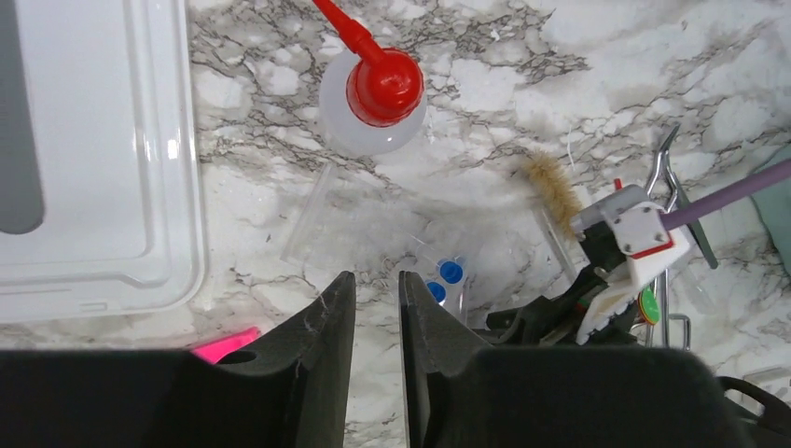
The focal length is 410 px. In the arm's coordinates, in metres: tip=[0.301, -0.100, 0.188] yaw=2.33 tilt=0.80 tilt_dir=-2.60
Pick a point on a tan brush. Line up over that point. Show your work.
Tan brush: at (542, 168)
Going straight down, the gripper lands at: (340, 231)
Error right in the picture ≈ 0.161 m
Error up in the picture ≈ 0.050 m
Picture right, in the arm's axes = (cos(yaw), sin(yaw)) = (cos(2.33), sin(2.33)) = (-0.688, 0.725)
Picture up, in the arm's axes = (-sin(yaw), cos(yaw)) = (-0.725, -0.688)
Move = error right × picture right + error up × picture up = 0.161 × (-0.688, 0.725) + 0.050 × (-0.725, -0.688) = (-0.147, 0.082) m
Target = tip + move = (0.301, -0.100) + (-0.147, 0.082) = (0.154, -0.018) m
Distance to move = √((-0.147)² + 0.082²) = 0.168 m
Already lined up (within 0.02 m)? 0.168 ≥ 0.02, so no
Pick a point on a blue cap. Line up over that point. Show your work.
Blue cap: at (451, 271)
Going straight down, the gripper lands at: (340, 231)
Error right in the picture ≈ 0.062 m
Error up in the picture ≈ -0.017 m
Picture right, in the arm's axes = (cos(yaw), sin(yaw)) = (cos(2.33), sin(2.33)) = (-0.688, 0.725)
Picture up, in the arm's axes = (-sin(yaw), cos(yaw)) = (-0.725, -0.688)
Move = error right × picture right + error up × picture up = 0.062 × (-0.688, 0.725) + (-0.017) × (-0.725, -0.688) = (-0.030, 0.057) m
Target = tip + move = (0.301, -0.100) + (-0.030, 0.057) = (0.271, -0.043) m
Distance to move = √((-0.030)² + 0.057²) = 0.064 m
Already lined up (within 0.02 m)? 0.064 ≥ 0.02, so no
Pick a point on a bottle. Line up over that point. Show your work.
Bottle: at (371, 92)
Going straight down, the gripper lands at: (340, 231)
Error right in the picture ≈ 0.002 m
Error up in the picture ≈ 0.074 m
Picture right, in the arm's axes = (cos(yaw), sin(yaw)) = (cos(2.33), sin(2.33)) = (-0.688, 0.725)
Picture up, in the arm's axes = (-sin(yaw), cos(yaw)) = (-0.725, -0.688)
Move = error right × picture right + error up × picture up = 0.002 × (-0.688, 0.725) + 0.074 × (-0.725, -0.688) = (-0.055, -0.049) m
Target = tip + move = (0.301, -0.100) + (-0.055, -0.049) = (0.246, -0.149) m
Distance to move = √((-0.055)² + (-0.049)²) = 0.074 m
Already lined up (within 0.02 m)? 0.074 ≥ 0.02, so no
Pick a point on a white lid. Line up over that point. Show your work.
White lid: at (111, 259)
Going straight down, the gripper lands at: (340, 231)
Error right in the picture ≈ -0.157 m
Error up in the picture ≈ -0.014 m
Picture right, in the arm's axes = (cos(yaw), sin(yaw)) = (cos(2.33), sin(2.33)) = (-0.688, 0.725)
Picture up, in the arm's axes = (-sin(yaw), cos(yaw)) = (-0.725, -0.688)
Move = error right × picture right + error up × picture up = -0.157 × (-0.688, 0.725) + (-0.014) × (-0.725, -0.688) = (0.118, -0.104) m
Target = tip + move = (0.301, -0.100) + (0.118, -0.104) = (0.419, -0.204) m
Distance to move = √(0.118² + (-0.104)²) = 0.157 m
Already lined up (within 0.02 m)? 0.157 ≥ 0.02, so no
